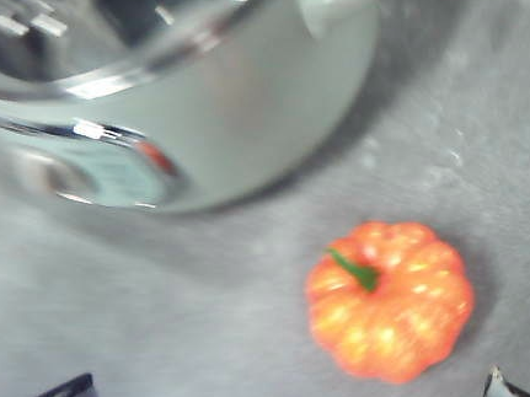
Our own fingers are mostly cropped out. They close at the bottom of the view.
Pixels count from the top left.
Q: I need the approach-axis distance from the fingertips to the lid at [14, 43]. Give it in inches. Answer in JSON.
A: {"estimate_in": 10.0}
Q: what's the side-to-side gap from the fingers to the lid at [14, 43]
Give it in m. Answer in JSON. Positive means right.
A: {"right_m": -0.168}
